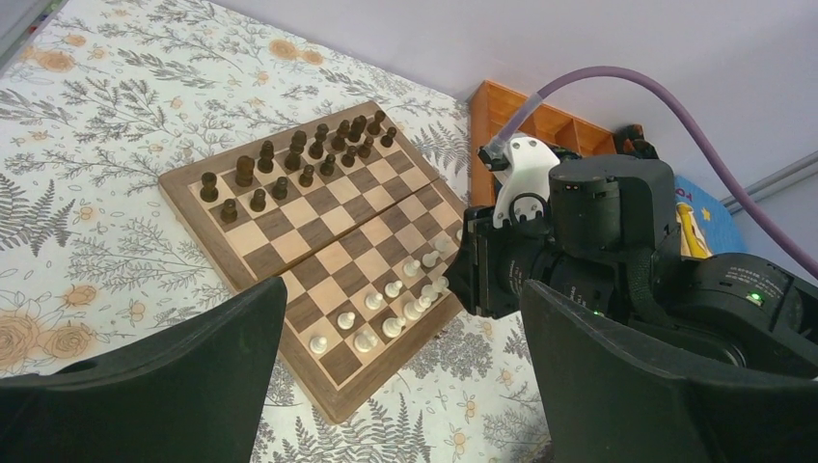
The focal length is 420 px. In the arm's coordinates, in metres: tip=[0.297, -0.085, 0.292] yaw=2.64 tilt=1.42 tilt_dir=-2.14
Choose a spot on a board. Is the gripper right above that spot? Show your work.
Board: pixel (350, 269)
Spot straight below the gripper: (289, 405)
Offset right in the image ≈ 0.039 m
Offset up in the image ≈ 0.132 m
Image right, in the arm's axes = (cos(yaw), sin(yaw)) = (cos(2.64), sin(2.64)) = (-0.877, 0.481)
Image up, in the arm's axes = (-sin(yaw), cos(yaw)) = (-0.481, -0.877)
Move = offset right × image right + offset up × image up = 0.039 × (-0.877, 0.481) + 0.132 × (-0.481, -0.877) = (-0.098, -0.097) m
Goal = tip + move = (0.297, -0.085) + (-0.098, -0.097) = (0.199, -0.182) m
Length of the move = √((-0.098)² + (-0.097)²) = 0.138 m
Lined up (within 0.02 m)? 0.138 ≥ 0.02, so no
